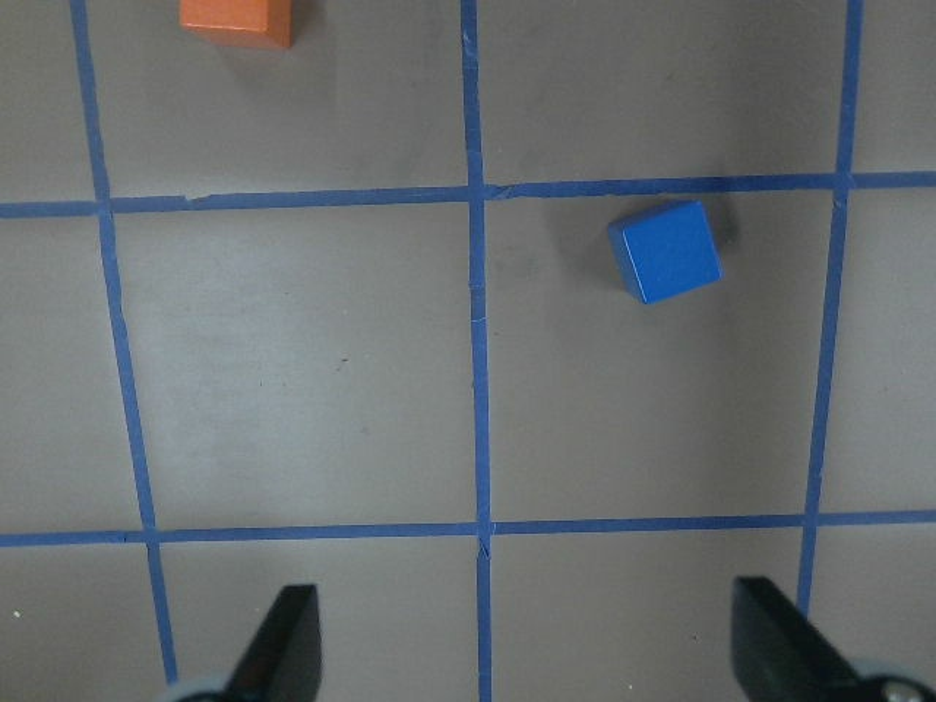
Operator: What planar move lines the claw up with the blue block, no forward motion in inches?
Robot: right: 4.0in, up: 3.6in
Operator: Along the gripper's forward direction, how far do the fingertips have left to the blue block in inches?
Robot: about 9.9in
